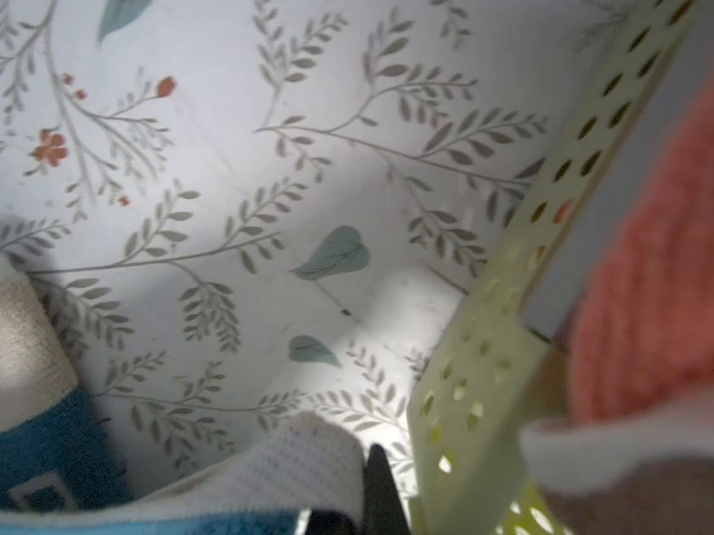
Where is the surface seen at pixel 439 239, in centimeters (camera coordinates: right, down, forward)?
(3.3, -1.1, 14.3)

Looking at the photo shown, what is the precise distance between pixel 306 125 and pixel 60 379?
0.135 meters

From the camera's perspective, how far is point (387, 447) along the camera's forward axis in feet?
0.508

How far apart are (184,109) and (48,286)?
8.8 centimetres

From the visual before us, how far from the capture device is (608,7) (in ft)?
0.431

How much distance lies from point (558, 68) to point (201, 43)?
0.449 feet

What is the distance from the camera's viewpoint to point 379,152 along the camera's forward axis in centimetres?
13.9

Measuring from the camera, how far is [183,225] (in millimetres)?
143

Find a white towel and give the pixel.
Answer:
(665,447)

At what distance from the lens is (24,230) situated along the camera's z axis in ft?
0.470

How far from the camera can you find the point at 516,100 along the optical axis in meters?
0.136

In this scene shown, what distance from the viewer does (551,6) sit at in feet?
0.432

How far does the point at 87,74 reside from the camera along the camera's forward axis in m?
0.135

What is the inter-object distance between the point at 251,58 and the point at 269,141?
0.029 metres

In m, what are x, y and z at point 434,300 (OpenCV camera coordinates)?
(0.032, 0.013, 0.147)
